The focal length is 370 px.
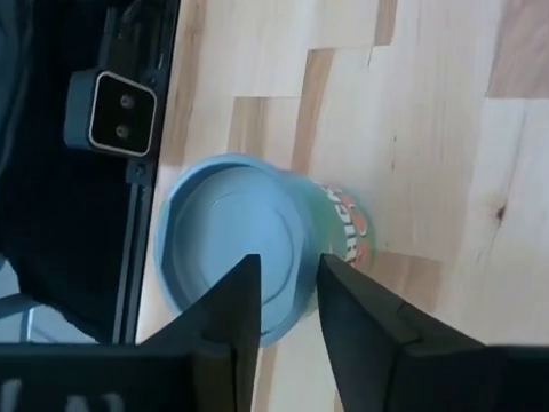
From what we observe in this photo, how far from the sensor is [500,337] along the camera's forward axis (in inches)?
6.11

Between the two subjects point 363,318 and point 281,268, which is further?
point 281,268

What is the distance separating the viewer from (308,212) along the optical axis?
110 mm

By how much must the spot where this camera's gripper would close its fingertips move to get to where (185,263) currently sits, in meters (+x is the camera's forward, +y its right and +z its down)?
(0.021, -0.036, 0.001)

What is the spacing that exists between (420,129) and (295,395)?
0.476 ft

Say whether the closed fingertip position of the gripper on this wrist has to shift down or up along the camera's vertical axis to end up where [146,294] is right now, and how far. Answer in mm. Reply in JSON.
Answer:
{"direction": "down", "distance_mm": 39}

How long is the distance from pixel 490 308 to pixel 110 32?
0.24m

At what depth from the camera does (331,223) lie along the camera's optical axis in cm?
12.5

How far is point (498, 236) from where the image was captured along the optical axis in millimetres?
162

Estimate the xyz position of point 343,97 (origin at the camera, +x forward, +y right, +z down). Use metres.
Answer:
(0.197, 0.036, -0.057)

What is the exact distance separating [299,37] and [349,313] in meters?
0.18

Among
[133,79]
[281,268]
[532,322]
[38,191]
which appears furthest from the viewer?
[38,191]

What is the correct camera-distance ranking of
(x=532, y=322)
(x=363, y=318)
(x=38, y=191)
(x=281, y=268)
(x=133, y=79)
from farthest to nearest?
1. (x=38, y=191)
2. (x=133, y=79)
3. (x=532, y=322)
4. (x=281, y=268)
5. (x=363, y=318)

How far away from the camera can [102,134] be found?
0.20m

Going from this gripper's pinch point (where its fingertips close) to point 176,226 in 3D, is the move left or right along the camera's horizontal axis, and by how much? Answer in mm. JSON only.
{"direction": "left", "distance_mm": 40}

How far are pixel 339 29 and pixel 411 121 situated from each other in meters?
0.07

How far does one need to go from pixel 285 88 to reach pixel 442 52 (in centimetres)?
8.1

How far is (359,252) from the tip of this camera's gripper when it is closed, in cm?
5.5

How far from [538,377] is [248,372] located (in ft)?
0.17

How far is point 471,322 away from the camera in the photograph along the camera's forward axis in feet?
0.53

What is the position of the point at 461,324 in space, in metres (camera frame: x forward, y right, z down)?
(0.162, 0.080, 0.051)

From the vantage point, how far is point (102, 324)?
10.21 inches

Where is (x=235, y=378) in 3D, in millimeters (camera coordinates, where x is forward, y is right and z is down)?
(56, -6, 26)

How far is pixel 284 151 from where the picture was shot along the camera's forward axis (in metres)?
0.21

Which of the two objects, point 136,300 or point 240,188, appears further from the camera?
point 136,300

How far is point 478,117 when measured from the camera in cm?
16.9

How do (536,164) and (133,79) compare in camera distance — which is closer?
(536,164)
